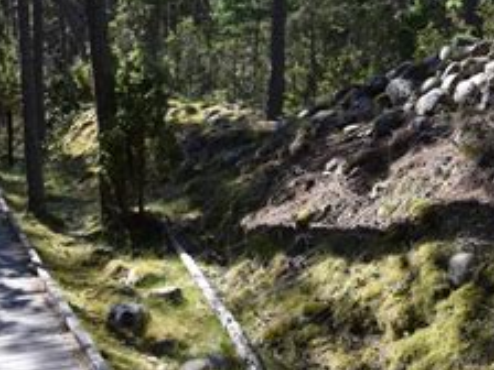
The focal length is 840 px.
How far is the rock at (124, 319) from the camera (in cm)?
750.8
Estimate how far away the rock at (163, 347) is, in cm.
703.1
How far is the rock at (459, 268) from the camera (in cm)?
587.5
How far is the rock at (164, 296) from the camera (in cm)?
811.7
